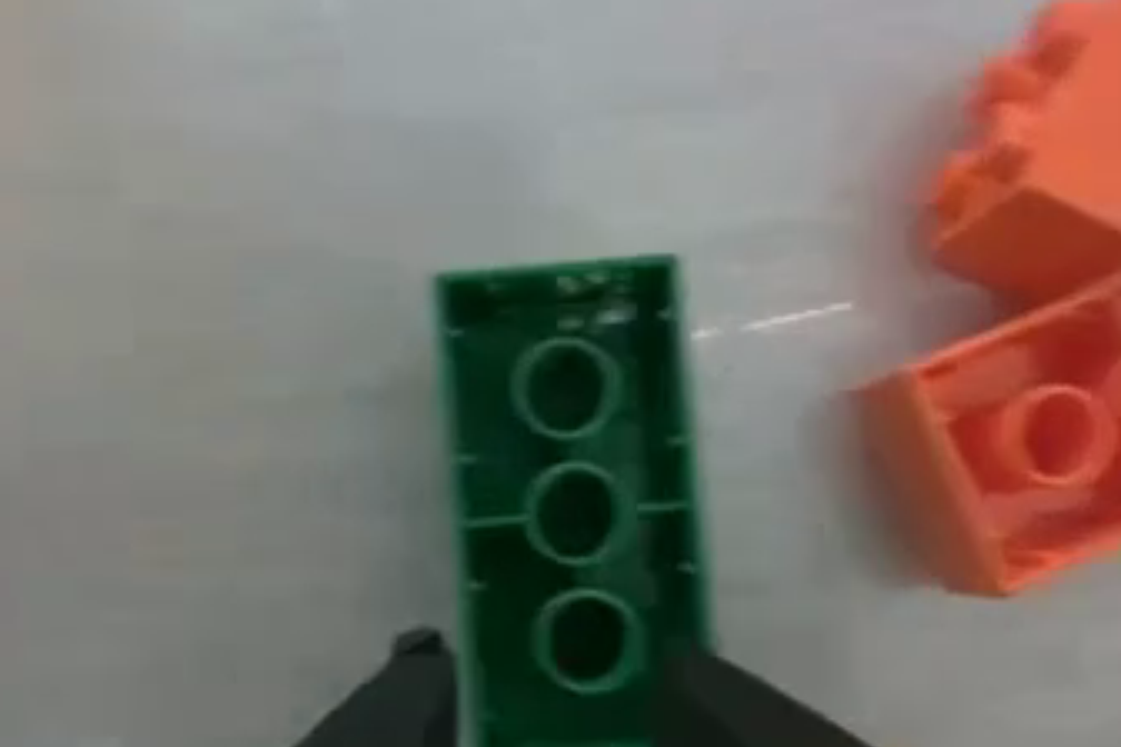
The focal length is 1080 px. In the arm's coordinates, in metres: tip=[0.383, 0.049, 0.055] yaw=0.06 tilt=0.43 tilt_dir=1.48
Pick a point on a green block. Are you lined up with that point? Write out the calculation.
Green block: at (568, 511)
Where the gripper would land: (535, 665)
Offset right in the image ~ 0.003 m
Offset up in the image ~ 0.019 m
Image right, in the arm's axes = (cos(yaw), sin(yaw)) = (cos(0.06), sin(0.06)) = (0.998, 0.060)
Image up, in the arm's axes = (-sin(yaw), cos(yaw)) = (-0.060, 0.998)
Move = offset right * image right + offset up * image up = 0.003 * (0.998, 0.060) + 0.019 * (-0.060, 0.998) = (0.002, 0.019) m
New position = tip + move = (0.383, 0.049) + (0.002, 0.019) = (0.385, 0.068) m
Distance to move = sqrt(0.002**2 + 0.019**2) = 0.019 m
Lined up (within 0.02 m)? 0.019 < 0.02, so yes
